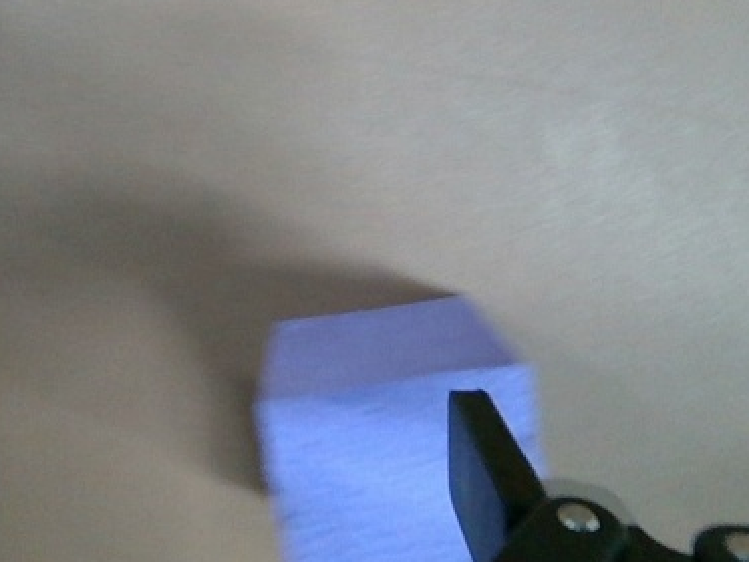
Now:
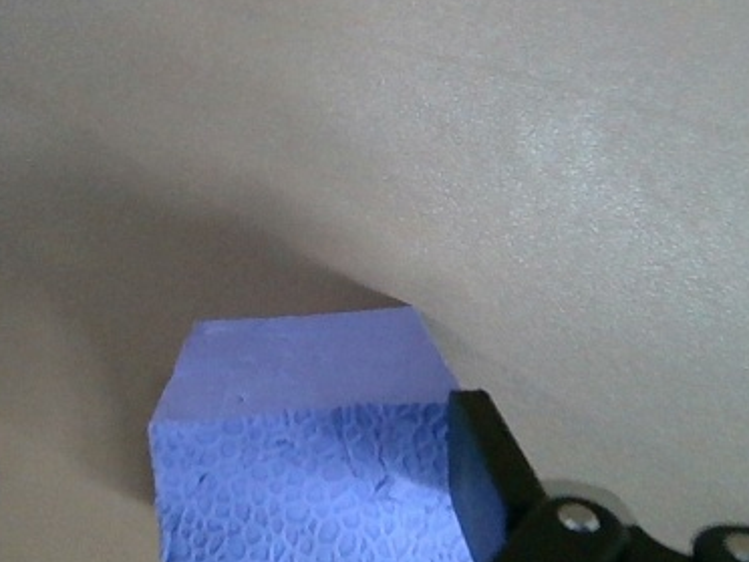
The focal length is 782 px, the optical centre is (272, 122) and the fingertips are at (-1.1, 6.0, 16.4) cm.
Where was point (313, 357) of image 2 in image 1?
[382, 342]
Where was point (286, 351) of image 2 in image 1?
[359, 339]
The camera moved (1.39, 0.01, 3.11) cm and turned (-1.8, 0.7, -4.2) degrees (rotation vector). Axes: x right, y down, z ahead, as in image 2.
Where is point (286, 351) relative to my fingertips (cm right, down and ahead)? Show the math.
Match in image 1: (359, 339)
Lens distortion: small
With the camera's turn undone = (359, 339) rotated by (1.8, -0.7, 4.2) degrees = (334, 318)
Disparity in x = 334 - 286 = 48 px
Pixels from centre = 334 - 272 = 62 px
Depth = (focal length * move right - pixels from centre * move ahead) / disparity = (782 * 1.39 - 62 * 3.11) / 48 = (1086.98 - 192.82) / 48 = 894.16 / 48 = 18.6 cm
Right of the camera = (x - centre x) * depth / focal length = (286 - 272) * 18.6 / 782 = 0.3 cm
Down from the camera = (y - centre y) * depth / focal length = (351 - 122) * 18.6 / 782 = 5.4 cm
From the fingertips = (right, down, depth) - fingertips = (0.3, 5.4, 18.6) - (-1.1, 6.0, 16.4) = (1.4, -0.6, 2.2) cm
Between the fingers? no
